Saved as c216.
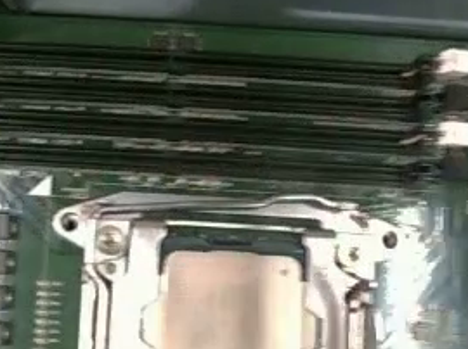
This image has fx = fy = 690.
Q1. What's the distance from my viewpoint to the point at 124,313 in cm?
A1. About 18.9 cm.

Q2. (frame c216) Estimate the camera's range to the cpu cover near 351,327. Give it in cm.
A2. About 19.7 cm.

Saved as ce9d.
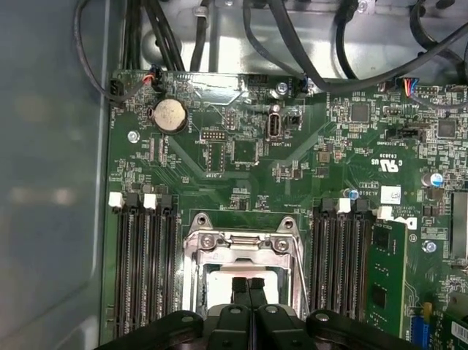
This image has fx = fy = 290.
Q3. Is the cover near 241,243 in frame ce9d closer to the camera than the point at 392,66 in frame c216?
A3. Yep.

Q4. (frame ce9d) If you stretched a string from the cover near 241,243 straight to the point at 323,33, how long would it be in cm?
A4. About 15.6 cm.

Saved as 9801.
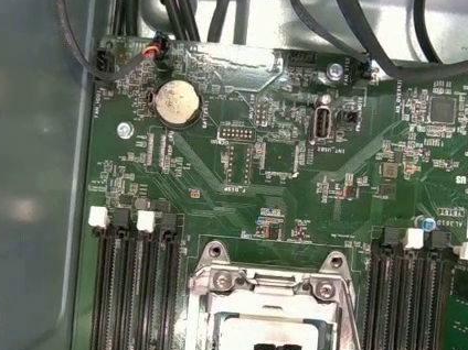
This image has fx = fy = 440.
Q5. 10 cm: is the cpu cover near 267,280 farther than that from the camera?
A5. Yep.

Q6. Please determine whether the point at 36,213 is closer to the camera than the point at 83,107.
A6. Yep.

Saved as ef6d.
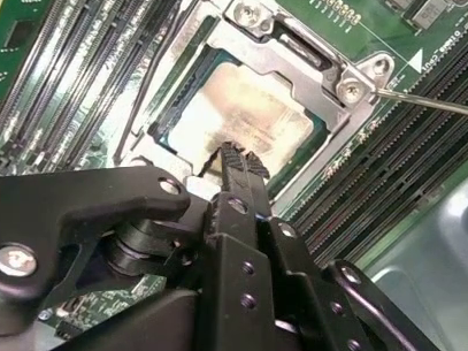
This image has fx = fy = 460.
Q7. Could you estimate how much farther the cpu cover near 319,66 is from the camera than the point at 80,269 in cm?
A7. About 7.0 cm.

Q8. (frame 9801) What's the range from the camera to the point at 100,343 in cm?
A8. About 19.8 cm.

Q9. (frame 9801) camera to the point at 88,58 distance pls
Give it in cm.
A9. About 20.0 cm.

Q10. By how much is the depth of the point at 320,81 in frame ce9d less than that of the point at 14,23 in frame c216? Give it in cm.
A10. 3.5 cm.

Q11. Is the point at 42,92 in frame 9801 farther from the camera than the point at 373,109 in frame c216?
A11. Nope.

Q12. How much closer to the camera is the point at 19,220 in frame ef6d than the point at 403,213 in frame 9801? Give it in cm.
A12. 12.4 cm.

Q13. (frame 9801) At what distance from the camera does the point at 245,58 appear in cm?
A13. About 20.6 cm.

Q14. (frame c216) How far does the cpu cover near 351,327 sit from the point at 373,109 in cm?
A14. About 6.4 cm.

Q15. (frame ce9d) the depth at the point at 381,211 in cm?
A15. About 16.6 cm.

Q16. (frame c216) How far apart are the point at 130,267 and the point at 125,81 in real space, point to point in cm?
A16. About 5.4 cm.

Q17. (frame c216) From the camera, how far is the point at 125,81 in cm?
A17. About 20.2 cm.

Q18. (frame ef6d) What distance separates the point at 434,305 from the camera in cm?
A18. About 17.5 cm.

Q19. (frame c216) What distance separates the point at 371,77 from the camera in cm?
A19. About 21.2 cm.

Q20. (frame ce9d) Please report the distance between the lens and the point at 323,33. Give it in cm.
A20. About 20.2 cm.

